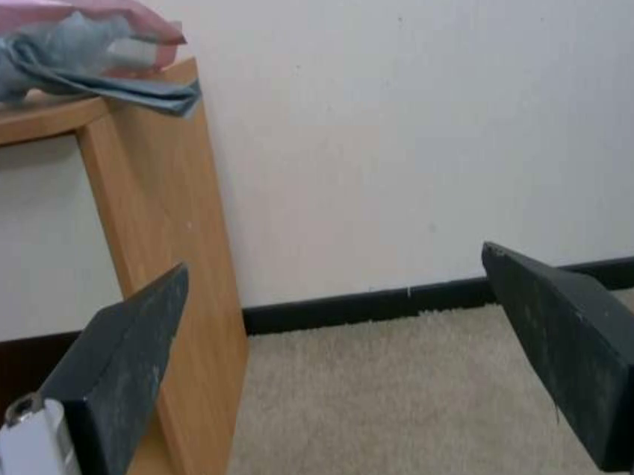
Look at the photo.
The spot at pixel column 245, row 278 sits 770 mm from the camera.
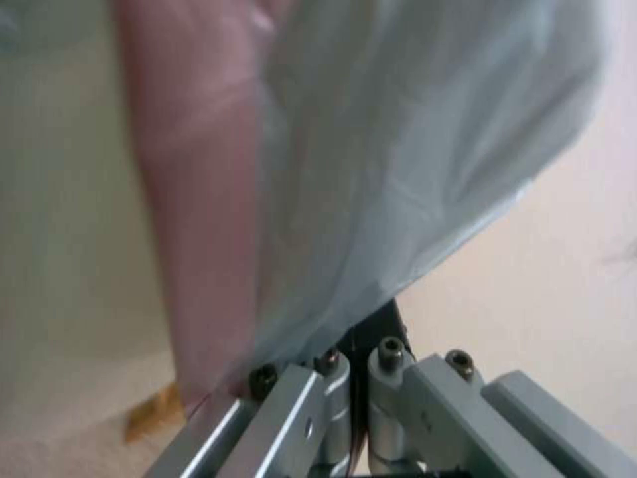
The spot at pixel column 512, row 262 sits 642 mm from the camera.
